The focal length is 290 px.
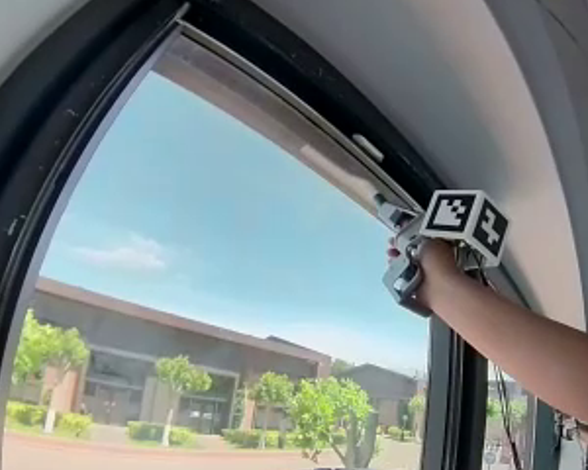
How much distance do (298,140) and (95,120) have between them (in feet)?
1.249

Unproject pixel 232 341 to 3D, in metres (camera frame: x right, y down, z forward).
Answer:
(-0.090, 0.146, 0.397)

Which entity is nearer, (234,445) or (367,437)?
(234,445)

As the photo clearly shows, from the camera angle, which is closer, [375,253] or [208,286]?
[208,286]

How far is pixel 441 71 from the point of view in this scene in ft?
1.810

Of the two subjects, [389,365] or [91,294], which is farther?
[389,365]

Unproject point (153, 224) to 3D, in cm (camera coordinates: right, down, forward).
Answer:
(-18.1, -2.0, 38.4)

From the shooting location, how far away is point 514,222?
85.0 cm

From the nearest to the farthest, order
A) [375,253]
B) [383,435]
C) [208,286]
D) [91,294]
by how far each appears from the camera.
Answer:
[91,294] < [208,286] < [383,435] < [375,253]

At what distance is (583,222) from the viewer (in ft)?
3.370

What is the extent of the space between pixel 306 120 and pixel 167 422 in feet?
1.941

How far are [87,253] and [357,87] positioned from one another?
0.592m

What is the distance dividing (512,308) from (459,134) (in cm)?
51.8

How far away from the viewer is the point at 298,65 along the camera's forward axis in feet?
1.575

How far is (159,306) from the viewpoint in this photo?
35.4 centimetres

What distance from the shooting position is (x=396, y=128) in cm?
70.7

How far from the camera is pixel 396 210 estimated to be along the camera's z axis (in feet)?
1.380

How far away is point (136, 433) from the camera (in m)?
0.278

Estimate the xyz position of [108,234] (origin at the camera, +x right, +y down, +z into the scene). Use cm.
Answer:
(-22.3, -1.1, 34.5)

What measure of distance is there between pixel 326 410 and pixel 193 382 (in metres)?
0.242

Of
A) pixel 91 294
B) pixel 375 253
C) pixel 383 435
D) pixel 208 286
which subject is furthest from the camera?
pixel 375 253

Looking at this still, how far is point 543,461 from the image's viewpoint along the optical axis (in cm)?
131.4

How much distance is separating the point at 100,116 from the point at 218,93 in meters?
0.246
